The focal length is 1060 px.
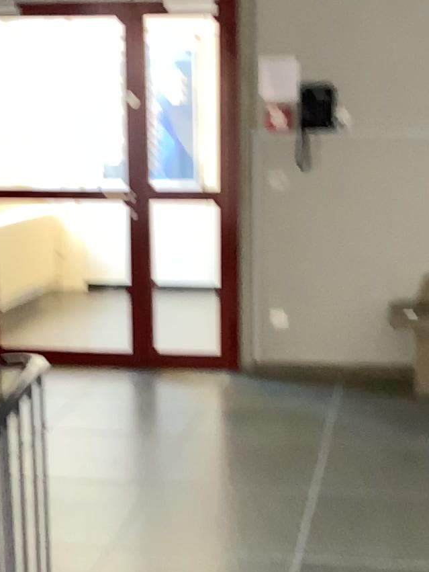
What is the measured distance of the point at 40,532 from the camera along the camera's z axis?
111 inches

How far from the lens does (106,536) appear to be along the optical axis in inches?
154

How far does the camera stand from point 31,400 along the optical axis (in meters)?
2.88

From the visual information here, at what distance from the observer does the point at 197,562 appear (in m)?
3.66

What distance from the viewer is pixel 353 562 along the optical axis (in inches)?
143
